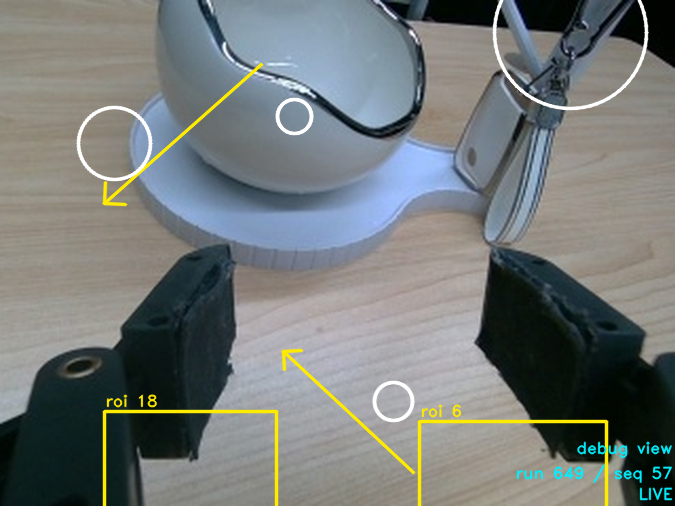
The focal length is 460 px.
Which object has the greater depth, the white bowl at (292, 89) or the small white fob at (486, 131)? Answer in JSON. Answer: {"answer": "small white fob"}
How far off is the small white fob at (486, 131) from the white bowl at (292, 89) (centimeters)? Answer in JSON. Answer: {"answer_cm": 14.7}
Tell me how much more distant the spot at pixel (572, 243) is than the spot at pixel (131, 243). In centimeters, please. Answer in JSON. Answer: {"answer_cm": 8.6}
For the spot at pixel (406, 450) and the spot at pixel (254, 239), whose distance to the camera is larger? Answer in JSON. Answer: {"answer": "spot at pixel (254, 239)"}
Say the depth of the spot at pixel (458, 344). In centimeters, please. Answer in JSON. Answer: {"answer_cm": 23.0}
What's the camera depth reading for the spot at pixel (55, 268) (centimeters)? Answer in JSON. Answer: {"answer_cm": 20.2}
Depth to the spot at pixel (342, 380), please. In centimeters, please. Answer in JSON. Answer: {"answer_cm": 20.1}
